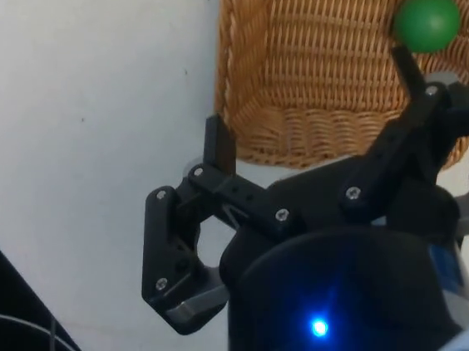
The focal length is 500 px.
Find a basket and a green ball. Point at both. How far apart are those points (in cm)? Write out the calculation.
Basket: pixel (308, 90), depth ≈ 42.5 cm
Green ball: pixel (427, 19), depth ≈ 34.9 cm
Gap across the image ≈ 8.1 cm
Depth gap = 42.5 − 34.9 = 7.6 cm
Total distance = √(gap across the image² + depth gap²) = √(8.1² + 7.6²) = 11.1 cm
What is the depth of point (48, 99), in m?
0.46
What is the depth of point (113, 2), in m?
0.40
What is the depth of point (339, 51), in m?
0.40
